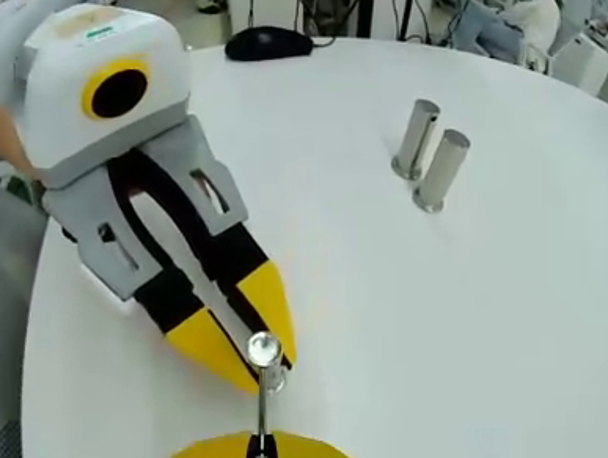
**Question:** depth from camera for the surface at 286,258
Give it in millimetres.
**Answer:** 210 millimetres

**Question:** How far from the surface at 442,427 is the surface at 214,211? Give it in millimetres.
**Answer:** 167 millimetres

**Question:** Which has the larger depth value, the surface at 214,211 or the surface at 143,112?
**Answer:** the surface at 214,211

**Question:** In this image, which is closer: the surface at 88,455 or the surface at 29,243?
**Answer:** the surface at 88,455

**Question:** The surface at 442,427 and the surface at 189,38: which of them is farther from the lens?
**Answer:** the surface at 189,38

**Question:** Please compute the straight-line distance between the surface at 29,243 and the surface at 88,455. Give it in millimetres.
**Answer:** 180 millimetres

